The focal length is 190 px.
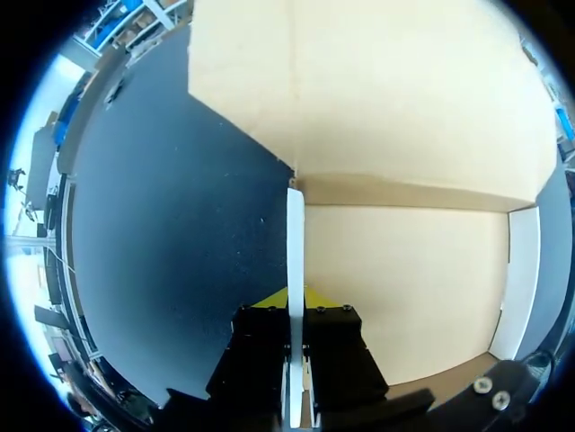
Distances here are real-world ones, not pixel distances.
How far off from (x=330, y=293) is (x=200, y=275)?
93 millimetres

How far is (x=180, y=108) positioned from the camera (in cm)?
14.4

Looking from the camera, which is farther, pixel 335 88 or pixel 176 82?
pixel 176 82

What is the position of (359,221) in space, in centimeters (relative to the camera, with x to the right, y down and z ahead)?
(3.9, 0.0, 11.2)

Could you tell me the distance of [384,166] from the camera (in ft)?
0.363

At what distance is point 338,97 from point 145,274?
0.746 ft

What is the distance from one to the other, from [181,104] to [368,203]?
20.4 cm

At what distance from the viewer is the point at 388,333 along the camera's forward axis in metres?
0.103

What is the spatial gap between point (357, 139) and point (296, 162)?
0.045 meters

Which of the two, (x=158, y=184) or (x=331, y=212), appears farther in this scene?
(x=158, y=184)

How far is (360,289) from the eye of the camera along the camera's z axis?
0.109m

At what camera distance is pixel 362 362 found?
0.170ft

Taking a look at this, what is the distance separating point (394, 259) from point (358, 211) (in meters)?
0.039

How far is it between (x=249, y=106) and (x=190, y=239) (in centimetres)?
11.5

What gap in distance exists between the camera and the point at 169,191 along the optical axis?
0.135 meters

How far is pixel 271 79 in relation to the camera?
12.8 cm

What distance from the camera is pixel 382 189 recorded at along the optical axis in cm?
11.0

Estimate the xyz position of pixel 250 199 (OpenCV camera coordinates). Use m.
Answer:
(-0.030, -0.015, 0.123)

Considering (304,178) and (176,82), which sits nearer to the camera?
(304,178)

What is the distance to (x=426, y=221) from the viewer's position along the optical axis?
0.105 m

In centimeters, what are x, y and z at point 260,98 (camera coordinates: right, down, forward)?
(-2.9, -10.0, 12.8)
